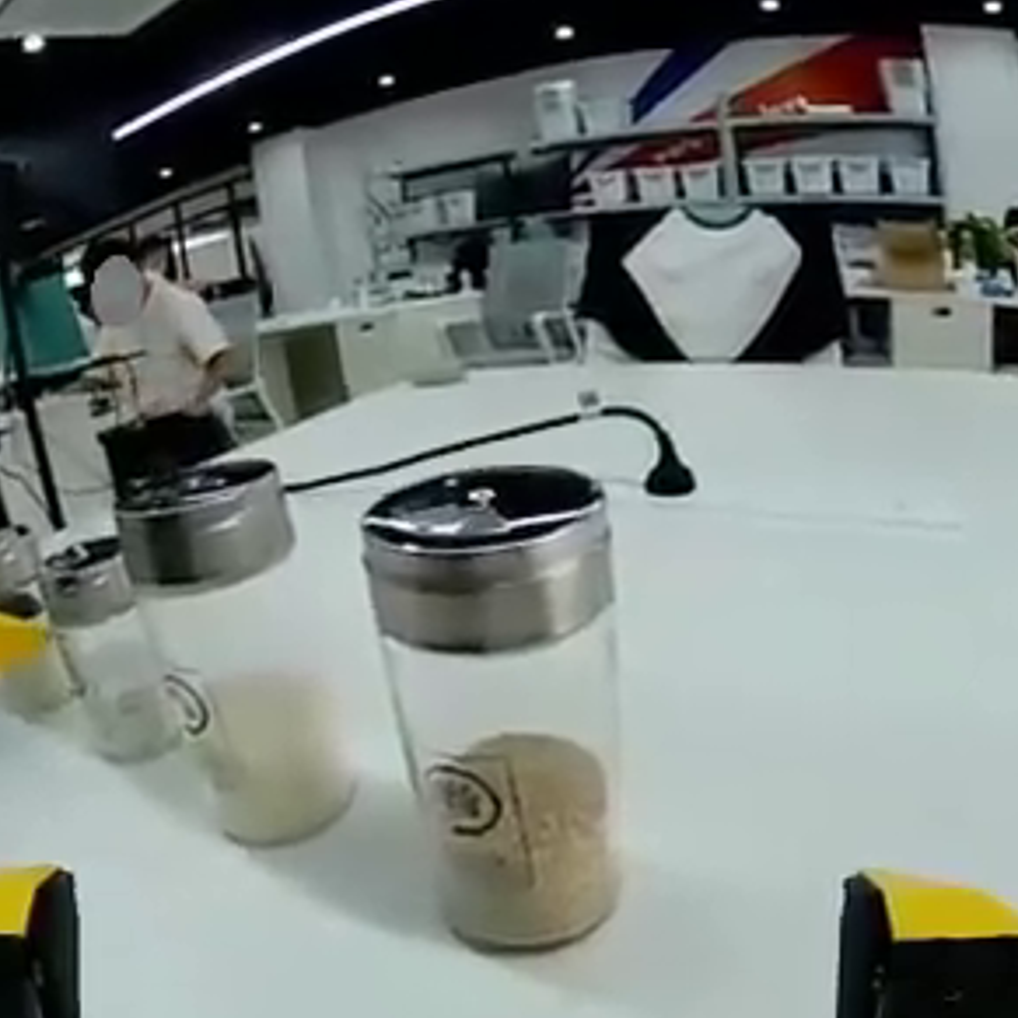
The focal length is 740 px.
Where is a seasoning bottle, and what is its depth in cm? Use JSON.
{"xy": [484, 561], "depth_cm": 14.1}
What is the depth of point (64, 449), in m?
2.05
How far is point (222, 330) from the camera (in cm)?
245.9
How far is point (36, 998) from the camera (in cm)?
6.8
